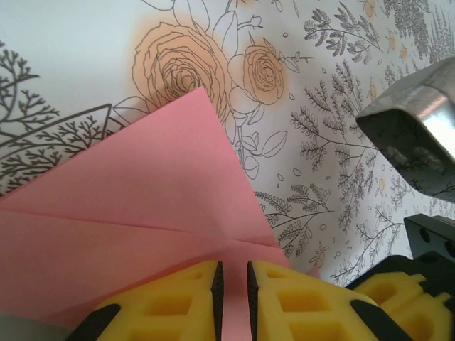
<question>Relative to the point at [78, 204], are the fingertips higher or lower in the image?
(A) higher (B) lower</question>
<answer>B</answer>
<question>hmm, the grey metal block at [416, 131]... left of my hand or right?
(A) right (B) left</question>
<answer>A</answer>
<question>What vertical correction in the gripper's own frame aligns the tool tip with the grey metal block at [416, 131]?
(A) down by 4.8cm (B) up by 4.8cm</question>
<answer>B</answer>
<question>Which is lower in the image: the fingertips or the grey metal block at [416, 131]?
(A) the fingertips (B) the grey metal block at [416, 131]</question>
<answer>A</answer>
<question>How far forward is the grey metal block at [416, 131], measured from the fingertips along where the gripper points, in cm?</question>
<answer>0.7cm</answer>
